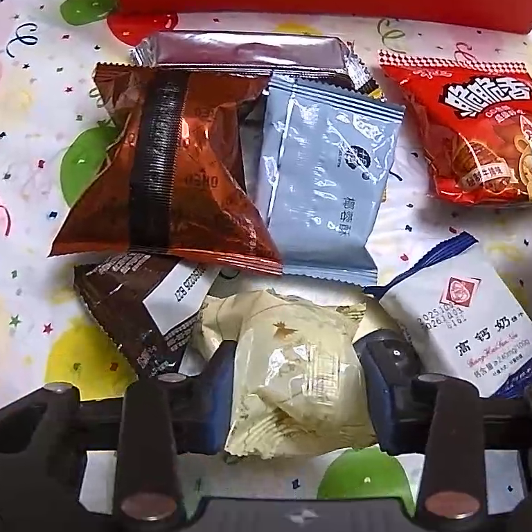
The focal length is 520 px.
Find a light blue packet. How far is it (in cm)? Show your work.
Location: (327, 183)
Edge pixels: (303, 275), (333, 86)
Apparent span = sqrt((333 - 303)**2 + (275 - 86)**2) = 191 px
Real span ~ 8.4 cm
Distance from the camera = focal length * real span / apparent span = 520 * 8.4 / 191 = 22.9 cm
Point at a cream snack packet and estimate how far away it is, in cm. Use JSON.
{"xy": [294, 370], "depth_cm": 13.9}
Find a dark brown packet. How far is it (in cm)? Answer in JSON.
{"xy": [134, 301], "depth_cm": 17.0}
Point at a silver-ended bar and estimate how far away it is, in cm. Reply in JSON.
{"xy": [237, 52], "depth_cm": 24.6}
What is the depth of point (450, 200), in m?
0.23
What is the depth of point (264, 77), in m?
0.22
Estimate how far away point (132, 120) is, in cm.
18.1
